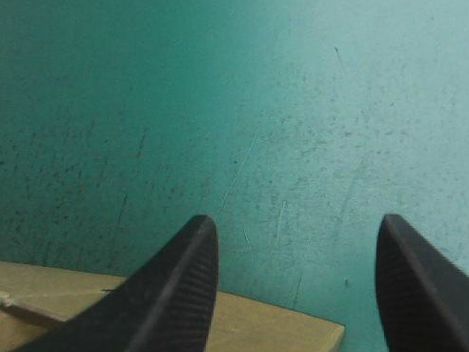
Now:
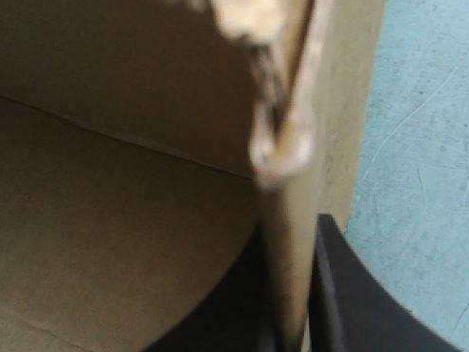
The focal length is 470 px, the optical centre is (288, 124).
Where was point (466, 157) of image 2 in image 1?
[274, 209]
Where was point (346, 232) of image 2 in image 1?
hidden
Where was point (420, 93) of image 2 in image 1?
[235, 162]
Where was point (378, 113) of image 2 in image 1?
[208, 191]
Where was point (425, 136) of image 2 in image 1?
[244, 201]
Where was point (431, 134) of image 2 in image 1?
[248, 197]
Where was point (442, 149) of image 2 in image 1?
[257, 207]
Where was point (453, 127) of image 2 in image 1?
[262, 186]
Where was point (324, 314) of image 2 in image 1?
on the gripper
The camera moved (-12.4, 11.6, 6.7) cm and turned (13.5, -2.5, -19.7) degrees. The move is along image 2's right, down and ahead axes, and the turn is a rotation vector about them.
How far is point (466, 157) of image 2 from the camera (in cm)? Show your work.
Same point in image 1: (274, 209)
Lens distortion: small
Without the rotation = (274, 209) rotated by (-13.5, 2.5, 19.7) degrees = (244, 321)
Parallax in x = 244 - 466 = -222 px
Pixels from centre = 244 - 288 = -44 px
Depth = (focal length · move right - pixels from centre · move ahead) / parallax = (470 · (-12.4) - (-44) · 6.7) / (-222) = (-5828 - (-294.8)) / (-222) = -5533.2 / (-222) = 24.9 cm
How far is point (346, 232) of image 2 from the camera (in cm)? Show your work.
Same point in image 1: hidden, so can't triangulate
Depth ≈ 23.3 cm
